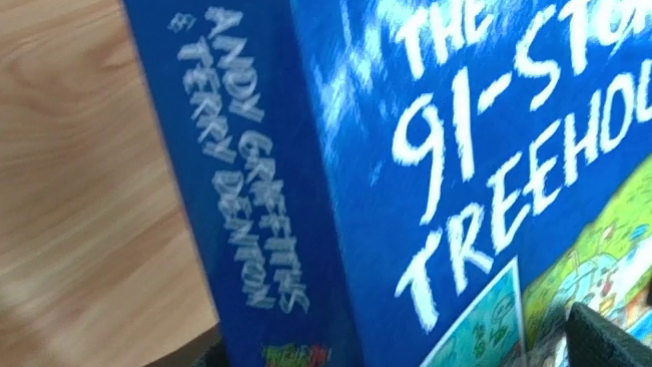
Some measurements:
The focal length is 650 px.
Input: Are the camera and pixel (354, 170) separated by more than 5.4 cm? Reply YES or NO.
Output: YES.
Input: Distance of pixel (527, 326) from the lens? (in cm) Just the number.
Output: 12.3
Input: How much farther from the camera is pixel (567, 325) than pixel (440, 337)? (in cm) Just the number.
Output: 3.6
